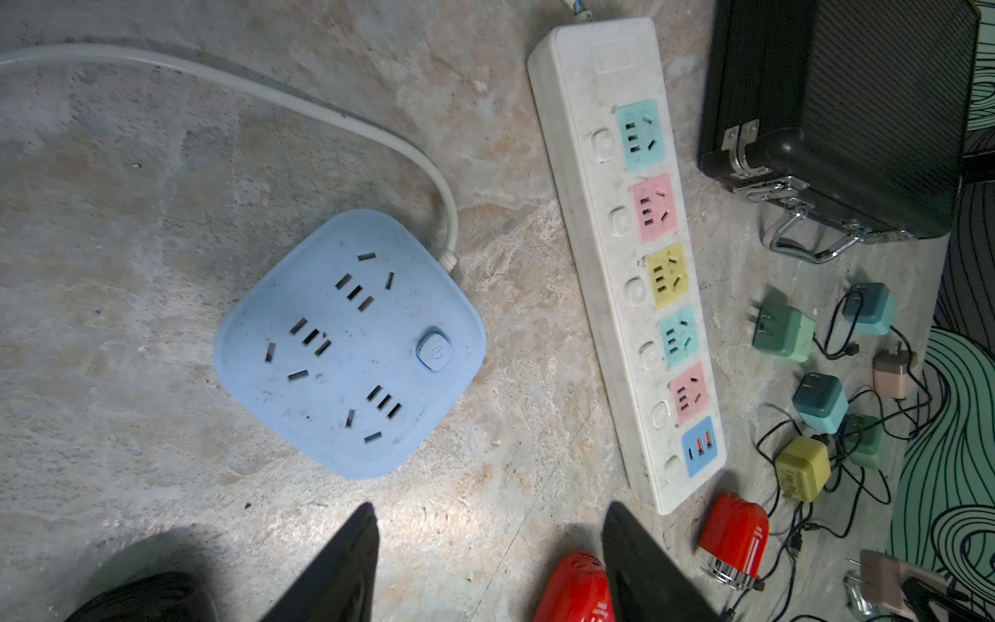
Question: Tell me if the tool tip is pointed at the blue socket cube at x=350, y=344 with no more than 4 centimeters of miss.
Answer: No

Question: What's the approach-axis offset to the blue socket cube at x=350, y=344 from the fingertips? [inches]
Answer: Something like 2.8 inches.

